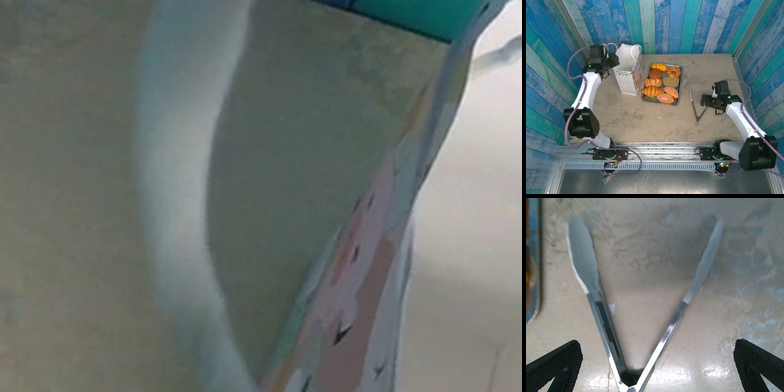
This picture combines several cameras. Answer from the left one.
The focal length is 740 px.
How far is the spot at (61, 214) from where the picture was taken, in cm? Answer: 36.8 cm
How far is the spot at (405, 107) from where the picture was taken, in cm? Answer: 43.6 cm
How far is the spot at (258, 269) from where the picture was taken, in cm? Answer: 37.8 cm
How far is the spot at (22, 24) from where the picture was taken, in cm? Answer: 40.4 cm
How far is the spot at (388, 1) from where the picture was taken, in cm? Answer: 46.3 cm
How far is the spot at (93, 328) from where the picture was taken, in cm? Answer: 35.0 cm
